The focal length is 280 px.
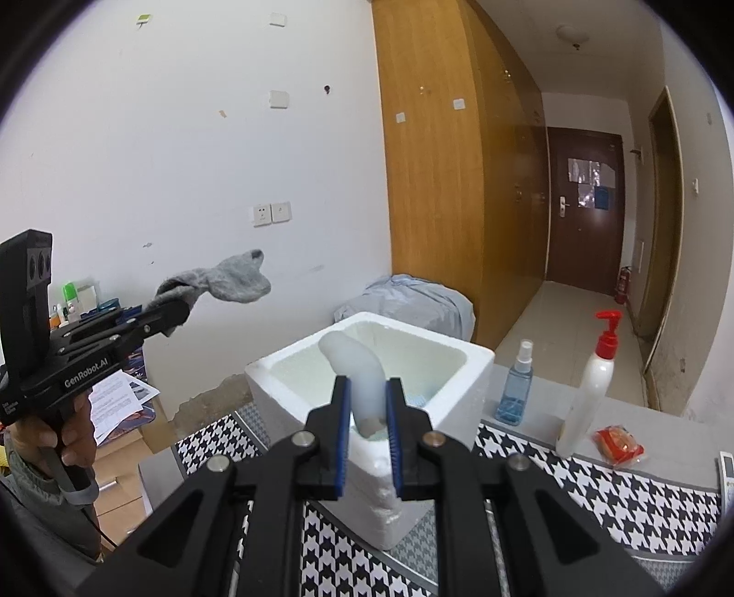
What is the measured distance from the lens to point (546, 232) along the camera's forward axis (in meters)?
2.809

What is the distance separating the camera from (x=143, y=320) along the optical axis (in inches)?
6.15

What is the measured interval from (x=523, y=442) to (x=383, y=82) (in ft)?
5.853

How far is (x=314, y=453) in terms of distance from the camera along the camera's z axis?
0.072 m

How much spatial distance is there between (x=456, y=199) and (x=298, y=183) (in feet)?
2.505

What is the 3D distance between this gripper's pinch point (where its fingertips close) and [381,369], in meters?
0.011

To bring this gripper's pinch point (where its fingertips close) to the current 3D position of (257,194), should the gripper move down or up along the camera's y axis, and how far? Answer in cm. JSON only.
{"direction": "up", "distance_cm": 51.6}

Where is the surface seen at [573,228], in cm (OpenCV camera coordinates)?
(256.0, -104.7, 269.4)

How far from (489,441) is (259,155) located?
46.90 inches

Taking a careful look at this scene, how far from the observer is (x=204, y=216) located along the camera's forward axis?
2.860ft

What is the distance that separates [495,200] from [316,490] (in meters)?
1.546

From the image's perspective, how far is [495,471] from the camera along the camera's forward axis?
2.43 inches

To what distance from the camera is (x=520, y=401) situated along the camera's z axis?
1.103 feet

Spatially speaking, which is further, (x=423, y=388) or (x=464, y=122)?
(x=464, y=122)

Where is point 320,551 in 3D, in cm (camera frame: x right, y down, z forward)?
(-4.8, 24.5, 20.8)

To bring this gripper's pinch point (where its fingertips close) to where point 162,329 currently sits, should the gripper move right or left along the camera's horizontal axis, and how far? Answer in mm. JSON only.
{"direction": "left", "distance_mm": 157}

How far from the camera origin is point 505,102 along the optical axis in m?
1.262

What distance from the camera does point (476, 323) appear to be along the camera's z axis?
144.9 centimetres

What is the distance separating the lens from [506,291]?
1754 mm

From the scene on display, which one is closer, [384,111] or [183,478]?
[183,478]

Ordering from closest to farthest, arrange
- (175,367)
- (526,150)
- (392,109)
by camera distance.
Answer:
(175,367) < (392,109) < (526,150)

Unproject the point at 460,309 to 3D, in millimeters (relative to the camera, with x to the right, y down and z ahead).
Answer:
(463, -14, 1345)

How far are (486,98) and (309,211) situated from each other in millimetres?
1103

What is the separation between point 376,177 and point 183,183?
102.7cm

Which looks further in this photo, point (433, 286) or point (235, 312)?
point (433, 286)

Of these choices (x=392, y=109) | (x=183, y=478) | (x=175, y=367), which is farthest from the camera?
(x=392, y=109)

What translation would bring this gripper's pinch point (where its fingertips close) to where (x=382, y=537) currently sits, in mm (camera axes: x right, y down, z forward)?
(11, 153, 52)
